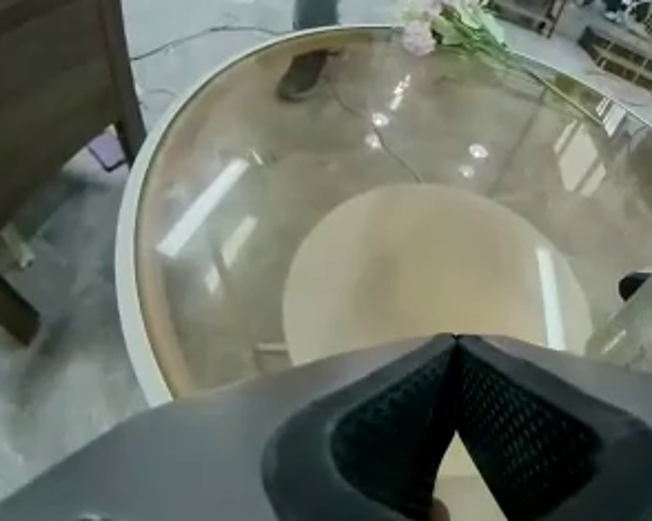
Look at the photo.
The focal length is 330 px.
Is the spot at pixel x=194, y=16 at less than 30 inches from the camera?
No
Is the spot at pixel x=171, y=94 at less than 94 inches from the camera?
Yes
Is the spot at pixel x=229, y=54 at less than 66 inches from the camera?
Yes
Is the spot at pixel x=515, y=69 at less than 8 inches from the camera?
No
